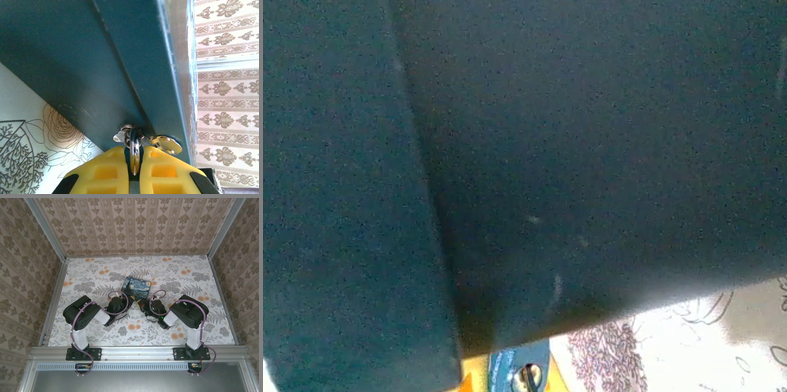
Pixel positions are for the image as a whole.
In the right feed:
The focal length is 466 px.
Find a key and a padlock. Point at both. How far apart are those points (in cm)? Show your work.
Key: at (531, 375), depth ~ 11.2 cm
Padlock: at (506, 370), depth ~ 10.9 cm
Offset in the image plane ~ 0.6 cm
Depth offset = 11.2 - 10.9 = 0.3 cm
Total distance = sqrt(offset in the image plane**2 + depth offset**2) = sqrt(0.6**2 + 0.3**2) = 0.7 cm
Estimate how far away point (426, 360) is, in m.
0.05
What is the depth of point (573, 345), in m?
0.21
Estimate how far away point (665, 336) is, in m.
0.13
